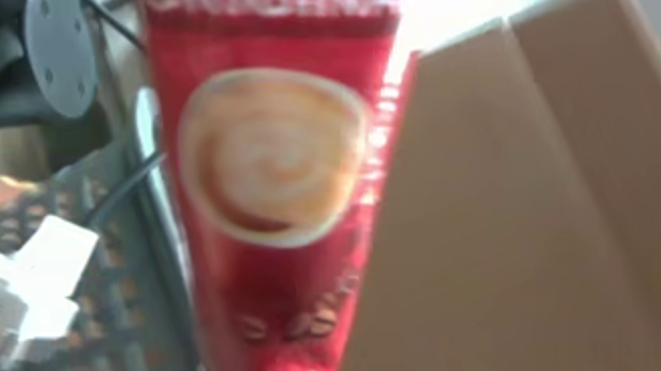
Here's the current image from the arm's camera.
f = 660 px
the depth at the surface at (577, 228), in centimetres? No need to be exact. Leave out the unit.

73

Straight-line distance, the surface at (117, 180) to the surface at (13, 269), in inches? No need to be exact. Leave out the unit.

6

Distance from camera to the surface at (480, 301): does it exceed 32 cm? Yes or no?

Yes

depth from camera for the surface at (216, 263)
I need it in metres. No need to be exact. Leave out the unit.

0.07

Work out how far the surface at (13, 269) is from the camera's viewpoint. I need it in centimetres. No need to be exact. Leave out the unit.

22

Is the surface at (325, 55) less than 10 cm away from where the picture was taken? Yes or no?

Yes

